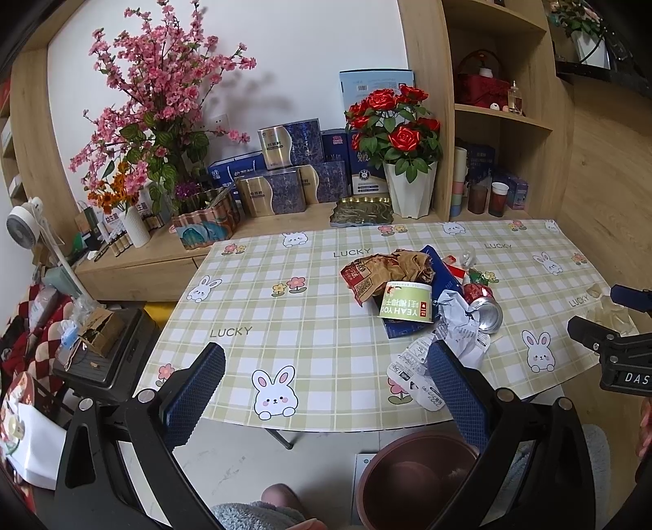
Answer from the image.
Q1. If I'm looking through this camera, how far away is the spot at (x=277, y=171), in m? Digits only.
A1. 0.84

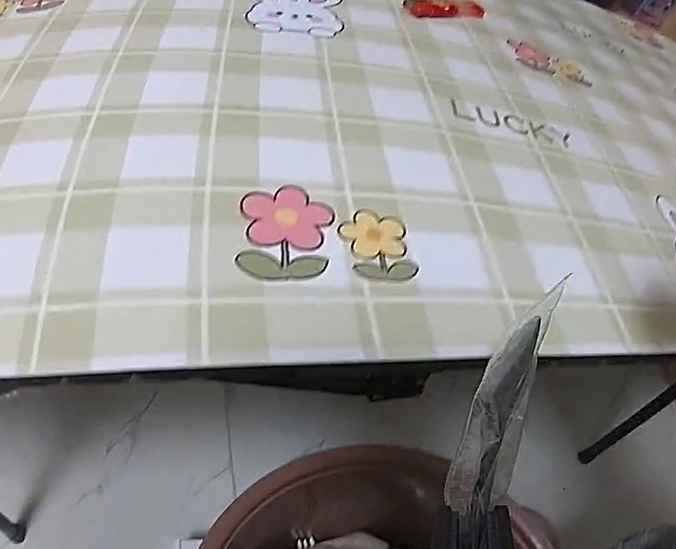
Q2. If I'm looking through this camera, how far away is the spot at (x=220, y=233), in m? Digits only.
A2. 0.23

